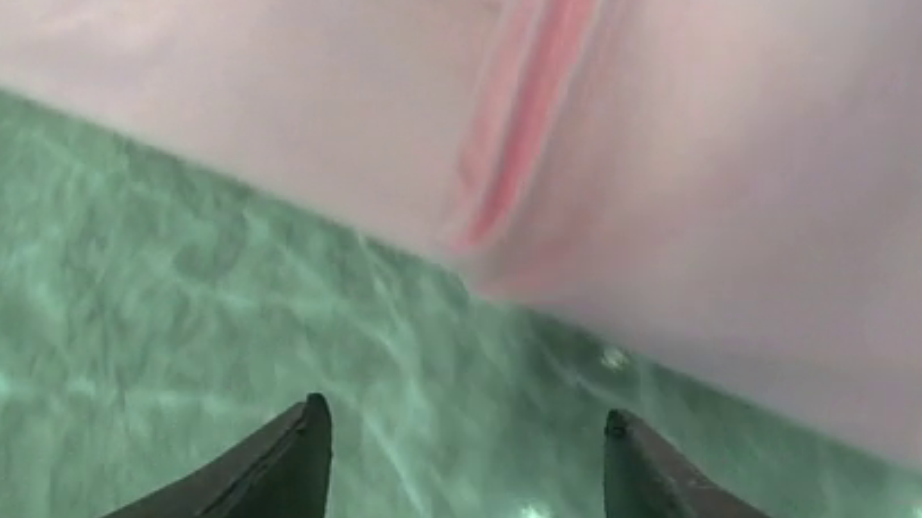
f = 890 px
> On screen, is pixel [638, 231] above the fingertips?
Yes.
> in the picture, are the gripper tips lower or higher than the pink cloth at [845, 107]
Lower.
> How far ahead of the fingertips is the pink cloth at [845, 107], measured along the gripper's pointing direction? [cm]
10.9 cm.
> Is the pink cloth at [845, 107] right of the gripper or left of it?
Right.
